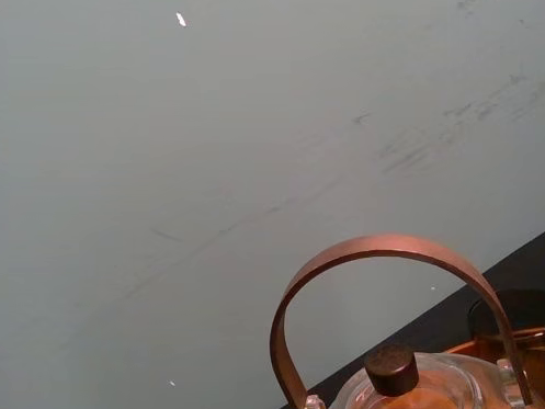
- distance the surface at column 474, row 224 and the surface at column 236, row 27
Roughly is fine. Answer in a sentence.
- I'd say 0.36 m.
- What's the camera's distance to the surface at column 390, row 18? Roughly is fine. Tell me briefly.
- 0.45 m.
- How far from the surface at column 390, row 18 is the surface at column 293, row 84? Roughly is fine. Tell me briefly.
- About 0.13 m, straight-line.
